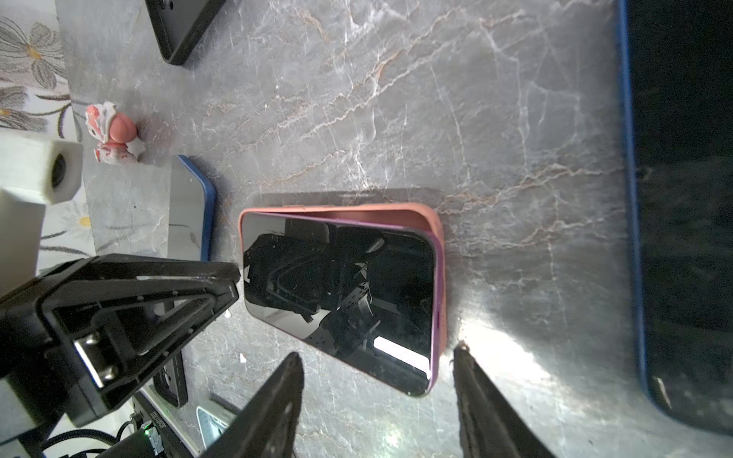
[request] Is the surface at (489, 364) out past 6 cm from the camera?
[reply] yes
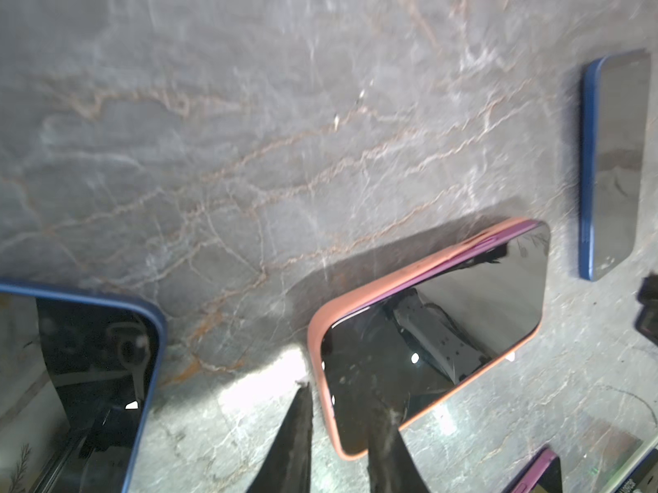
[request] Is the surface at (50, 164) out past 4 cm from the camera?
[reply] yes
